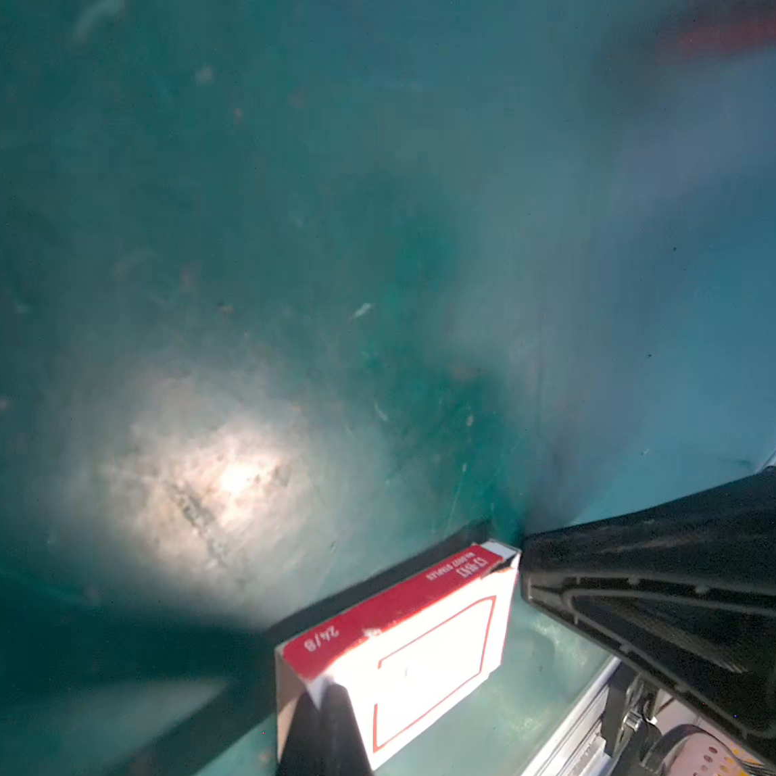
Give the horizontal offset in the image from the fingertips to the box at <409, 649>.
[A] 21 millimeters to the left
[B] 21 millimeters to the right
B
Determine the axial distance between the fingertips and the box at <409, 649>. (in millimeters)
13 millimeters
